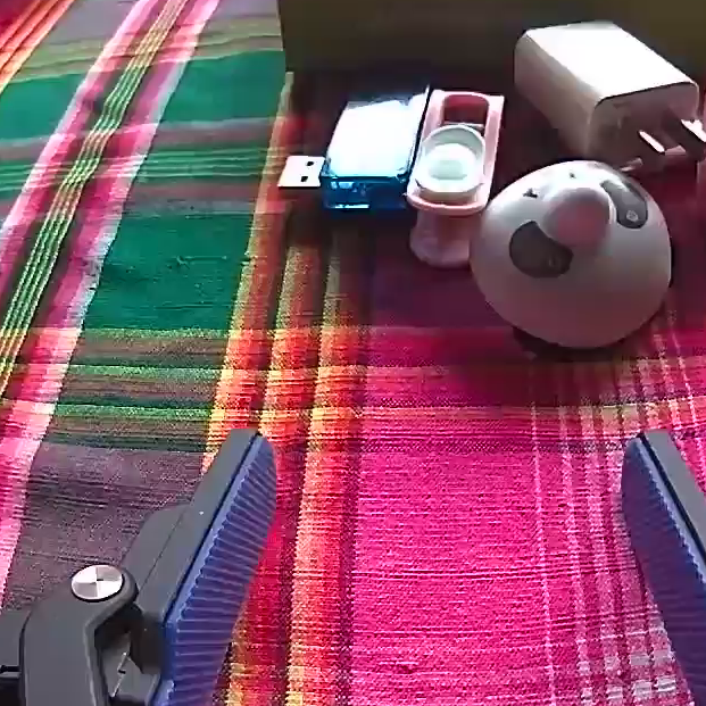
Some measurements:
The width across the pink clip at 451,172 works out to 1.7 cm.
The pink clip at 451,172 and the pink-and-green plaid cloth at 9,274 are 11.6 cm apart.
